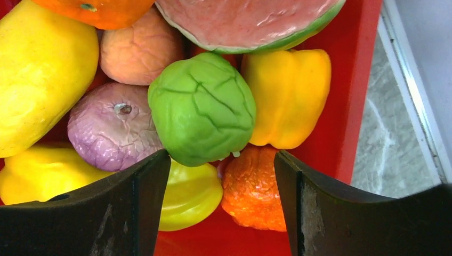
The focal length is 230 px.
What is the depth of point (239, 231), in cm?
20.8
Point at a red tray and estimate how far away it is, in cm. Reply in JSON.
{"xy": [215, 237], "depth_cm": 20.3}
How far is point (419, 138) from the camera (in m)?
0.26
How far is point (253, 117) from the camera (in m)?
0.14
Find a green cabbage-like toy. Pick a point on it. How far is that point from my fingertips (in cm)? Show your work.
Where the fingertips would meet: at (221, 156), depth ≈ 14.9 cm
Green cabbage-like toy: at (200, 96), depth ≈ 12.5 cm
Forward = object depth - fingertip depth = 12.5 - 14.9 = -2.4 cm
Right of the fingertips ≈ -1.1 cm
Down from the fingertips ≈ -3.5 cm
Total distance = sqrt(forward^2 + right^2 + down^2) = sqrt((-2.4)^2 + (-1.1)^2 + (-3.5)^2) = 4.4 cm
